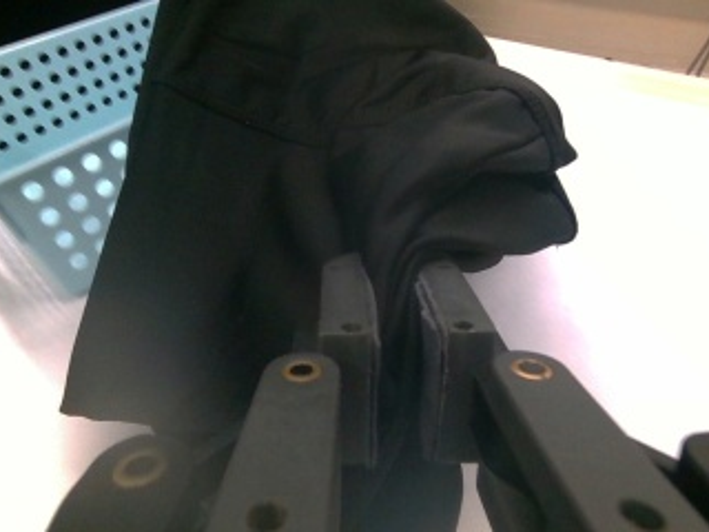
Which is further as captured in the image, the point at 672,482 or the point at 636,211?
the point at 636,211

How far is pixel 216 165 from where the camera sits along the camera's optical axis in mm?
167

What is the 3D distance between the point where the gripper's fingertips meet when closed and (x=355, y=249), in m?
0.020

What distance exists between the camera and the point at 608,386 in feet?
0.673

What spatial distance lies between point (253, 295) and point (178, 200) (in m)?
0.044

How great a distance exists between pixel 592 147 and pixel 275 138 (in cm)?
25.1

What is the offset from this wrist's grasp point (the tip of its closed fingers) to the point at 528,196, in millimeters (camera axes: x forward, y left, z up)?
(9, -37, 24)

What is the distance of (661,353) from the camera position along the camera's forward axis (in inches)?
8.41

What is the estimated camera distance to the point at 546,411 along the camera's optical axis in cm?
6.1

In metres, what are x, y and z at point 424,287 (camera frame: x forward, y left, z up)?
(0.094, -0.014, -0.004)

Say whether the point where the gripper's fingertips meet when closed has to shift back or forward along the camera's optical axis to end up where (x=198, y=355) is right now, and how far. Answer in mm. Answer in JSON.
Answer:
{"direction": "forward", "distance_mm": 48}

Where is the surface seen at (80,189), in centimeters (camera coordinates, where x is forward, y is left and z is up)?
(23.8, 13.8, 3.8)

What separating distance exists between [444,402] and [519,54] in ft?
1.634

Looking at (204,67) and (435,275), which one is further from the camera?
(204,67)

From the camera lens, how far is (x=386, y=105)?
0.147m

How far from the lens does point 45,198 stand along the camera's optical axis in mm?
227

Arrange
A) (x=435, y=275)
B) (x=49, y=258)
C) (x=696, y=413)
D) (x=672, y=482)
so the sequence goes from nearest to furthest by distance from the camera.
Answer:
(x=672, y=482)
(x=435, y=275)
(x=696, y=413)
(x=49, y=258)

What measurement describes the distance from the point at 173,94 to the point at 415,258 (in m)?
0.120

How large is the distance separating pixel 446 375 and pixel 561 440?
0.025m

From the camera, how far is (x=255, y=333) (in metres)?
0.159

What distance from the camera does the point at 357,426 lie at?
8.0 cm

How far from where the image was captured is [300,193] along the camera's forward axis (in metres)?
0.157

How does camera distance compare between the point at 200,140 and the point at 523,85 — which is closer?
the point at 523,85

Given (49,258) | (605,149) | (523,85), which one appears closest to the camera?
(523,85)

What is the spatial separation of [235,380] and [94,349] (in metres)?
0.050

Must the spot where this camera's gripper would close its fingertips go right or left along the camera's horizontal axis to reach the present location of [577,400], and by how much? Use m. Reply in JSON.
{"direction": "right", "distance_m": 0.023}

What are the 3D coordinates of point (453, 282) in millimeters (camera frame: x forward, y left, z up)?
(93, -19, -3)
